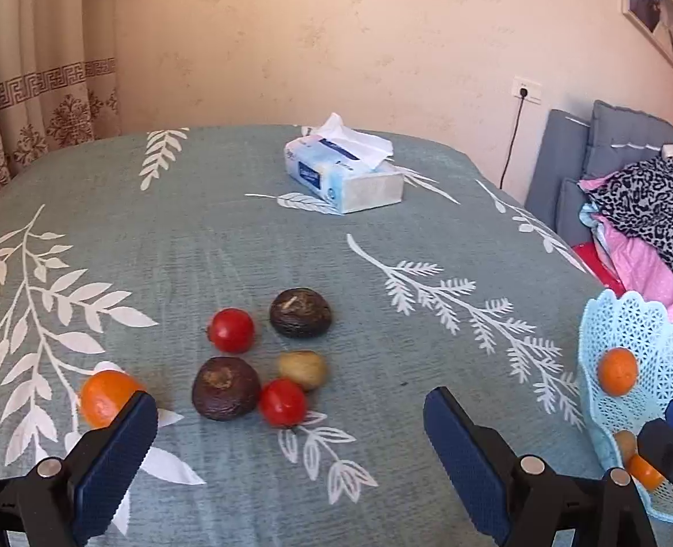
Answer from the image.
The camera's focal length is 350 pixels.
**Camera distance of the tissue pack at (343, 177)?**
35.1 centimetres

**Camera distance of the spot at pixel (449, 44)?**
103.9 centimetres

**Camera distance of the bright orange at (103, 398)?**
14.3 centimetres

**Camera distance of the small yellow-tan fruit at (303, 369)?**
19.4 centimetres

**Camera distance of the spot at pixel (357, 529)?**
14.1 centimetres

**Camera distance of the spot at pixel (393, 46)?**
100.9 centimetres

